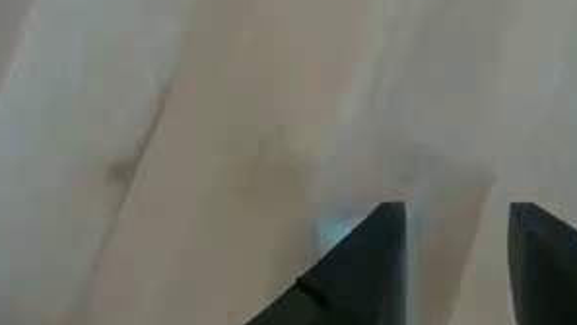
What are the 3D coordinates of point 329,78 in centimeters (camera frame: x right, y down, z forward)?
(1.1, -2.1, 16.3)

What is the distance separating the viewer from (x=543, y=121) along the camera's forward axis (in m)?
0.147

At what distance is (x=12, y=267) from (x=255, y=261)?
66 mm

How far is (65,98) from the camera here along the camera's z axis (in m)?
0.183

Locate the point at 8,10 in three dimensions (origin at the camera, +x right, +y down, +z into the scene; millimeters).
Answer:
(-75, -42, 189)

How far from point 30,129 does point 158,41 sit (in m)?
0.042

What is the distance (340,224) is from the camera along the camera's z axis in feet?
0.522

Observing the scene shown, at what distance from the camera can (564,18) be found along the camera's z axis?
14.7 centimetres

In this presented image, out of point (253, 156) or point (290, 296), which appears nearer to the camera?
point (290, 296)

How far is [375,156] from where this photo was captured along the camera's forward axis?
0.158 metres

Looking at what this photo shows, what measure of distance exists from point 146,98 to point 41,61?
3.2 cm

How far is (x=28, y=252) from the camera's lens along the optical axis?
18.3cm

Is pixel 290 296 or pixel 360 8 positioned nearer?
pixel 290 296

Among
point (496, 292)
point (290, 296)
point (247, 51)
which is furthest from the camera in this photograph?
point (247, 51)

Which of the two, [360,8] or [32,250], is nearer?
[360,8]

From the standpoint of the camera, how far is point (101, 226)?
178 millimetres

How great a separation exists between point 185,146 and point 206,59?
0.93 inches

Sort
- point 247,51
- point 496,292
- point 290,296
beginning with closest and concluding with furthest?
point 290,296, point 496,292, point 247,51

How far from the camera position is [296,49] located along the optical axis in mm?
166

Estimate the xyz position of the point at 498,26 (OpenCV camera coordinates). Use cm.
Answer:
(5.3, -3.4, 15.2)

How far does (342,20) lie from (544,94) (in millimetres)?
55

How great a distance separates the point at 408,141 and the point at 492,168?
22mm

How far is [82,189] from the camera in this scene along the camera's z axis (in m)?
0.180
